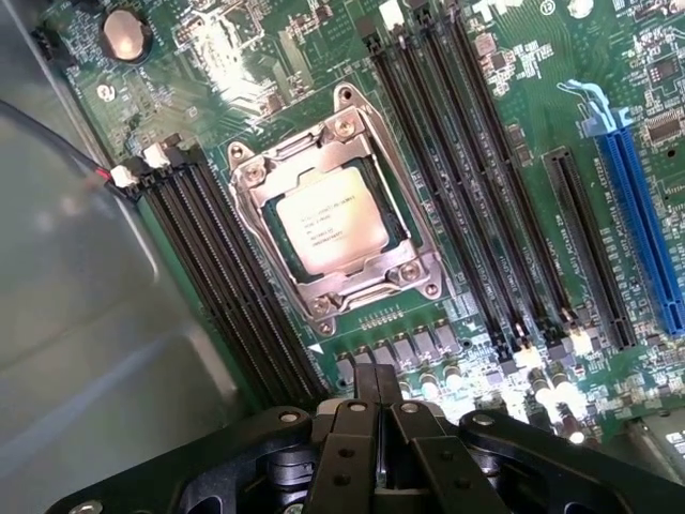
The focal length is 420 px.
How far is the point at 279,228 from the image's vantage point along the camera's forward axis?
20.0cm

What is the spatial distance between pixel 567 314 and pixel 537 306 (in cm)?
1.2

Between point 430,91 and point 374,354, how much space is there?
12.5cm

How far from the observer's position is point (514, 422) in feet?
0.33

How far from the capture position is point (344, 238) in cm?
19.1

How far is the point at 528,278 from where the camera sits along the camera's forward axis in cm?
18.5

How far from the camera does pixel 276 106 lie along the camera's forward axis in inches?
7.37

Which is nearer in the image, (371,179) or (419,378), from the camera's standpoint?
(371,179)

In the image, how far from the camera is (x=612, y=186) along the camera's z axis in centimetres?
17.1

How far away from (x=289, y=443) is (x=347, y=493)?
0.03 meters

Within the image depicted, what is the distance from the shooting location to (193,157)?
0.19m

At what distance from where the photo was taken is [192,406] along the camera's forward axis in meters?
0.21

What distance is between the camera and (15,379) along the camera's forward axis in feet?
0.44

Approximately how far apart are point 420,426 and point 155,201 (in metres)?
0.17

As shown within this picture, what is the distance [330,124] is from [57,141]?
0.398 ft

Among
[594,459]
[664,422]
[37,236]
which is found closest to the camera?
[594,459]

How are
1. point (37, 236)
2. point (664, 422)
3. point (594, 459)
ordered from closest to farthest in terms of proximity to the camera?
point (594, 459) < point (37, 236) < point (664, 422)

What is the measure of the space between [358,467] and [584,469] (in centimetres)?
4.4

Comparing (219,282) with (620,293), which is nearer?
(620,293)

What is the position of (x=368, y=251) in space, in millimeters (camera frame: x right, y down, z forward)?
(12, -5, 191)

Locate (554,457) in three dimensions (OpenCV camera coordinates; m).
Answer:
(0.043, 0.040, 0.085)

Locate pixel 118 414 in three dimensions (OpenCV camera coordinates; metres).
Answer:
(-0.089, 0.061, 0.166)

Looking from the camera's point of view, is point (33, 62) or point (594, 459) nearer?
point (594, 459)
